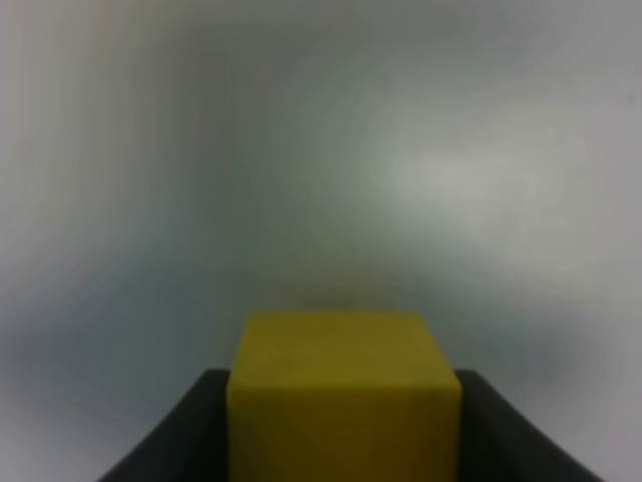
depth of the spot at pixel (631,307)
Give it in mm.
158 millimeters

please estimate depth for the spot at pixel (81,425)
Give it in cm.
18.1 centimeters

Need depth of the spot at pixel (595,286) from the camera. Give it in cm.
15.7 centimeters

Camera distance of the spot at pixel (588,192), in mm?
150 millimeters

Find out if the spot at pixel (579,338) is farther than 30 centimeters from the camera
no

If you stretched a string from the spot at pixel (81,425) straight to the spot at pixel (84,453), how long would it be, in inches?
0.4 inches

